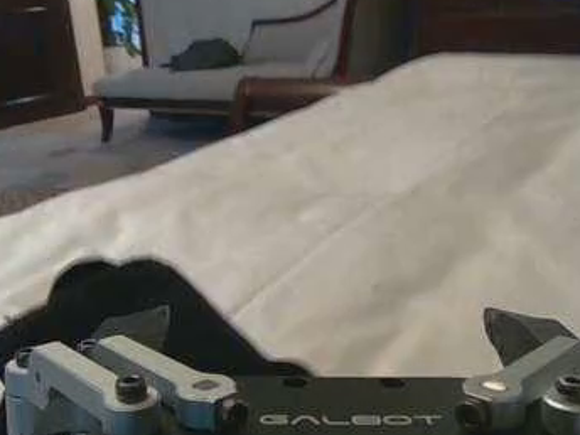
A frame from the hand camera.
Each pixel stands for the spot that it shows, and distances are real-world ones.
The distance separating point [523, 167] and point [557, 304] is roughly 28.2 centimetres.
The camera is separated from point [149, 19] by 435.8 centimetres.
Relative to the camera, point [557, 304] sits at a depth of 41.2 centimetres.
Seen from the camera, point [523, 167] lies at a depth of 66.5 centimetres.
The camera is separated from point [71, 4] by 480.9 centimetres.
